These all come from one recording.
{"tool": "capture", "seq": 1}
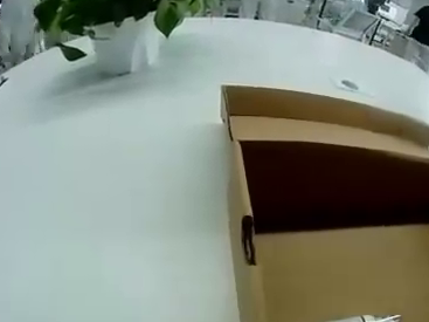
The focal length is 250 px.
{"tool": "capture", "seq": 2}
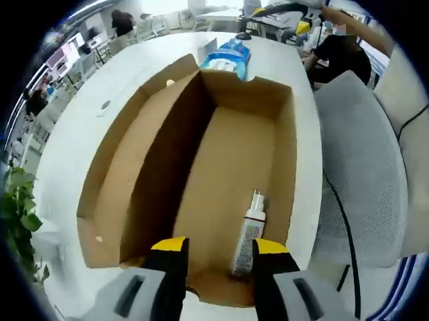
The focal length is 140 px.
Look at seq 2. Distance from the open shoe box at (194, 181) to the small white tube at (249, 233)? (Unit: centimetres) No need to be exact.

11 centimetres

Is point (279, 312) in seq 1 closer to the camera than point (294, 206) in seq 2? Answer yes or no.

yes

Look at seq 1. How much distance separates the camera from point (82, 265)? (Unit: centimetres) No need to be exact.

20 centimetres

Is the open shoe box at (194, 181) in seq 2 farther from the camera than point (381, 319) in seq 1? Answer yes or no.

yes

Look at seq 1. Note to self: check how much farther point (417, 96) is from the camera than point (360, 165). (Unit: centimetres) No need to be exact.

36 centimetres

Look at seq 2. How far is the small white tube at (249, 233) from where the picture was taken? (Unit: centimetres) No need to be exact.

16 centimetres

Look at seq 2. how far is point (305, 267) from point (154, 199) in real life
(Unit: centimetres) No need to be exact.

26 centimetres

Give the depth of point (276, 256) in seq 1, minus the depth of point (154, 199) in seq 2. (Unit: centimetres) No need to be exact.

4 centimetres

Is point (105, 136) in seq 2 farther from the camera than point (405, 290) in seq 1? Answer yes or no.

yes

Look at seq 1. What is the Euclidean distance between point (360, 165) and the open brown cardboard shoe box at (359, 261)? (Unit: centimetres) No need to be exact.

9 centimetres

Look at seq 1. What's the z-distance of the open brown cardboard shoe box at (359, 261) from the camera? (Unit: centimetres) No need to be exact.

19 centimetres

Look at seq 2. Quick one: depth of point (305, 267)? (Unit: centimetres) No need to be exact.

17 centimetres

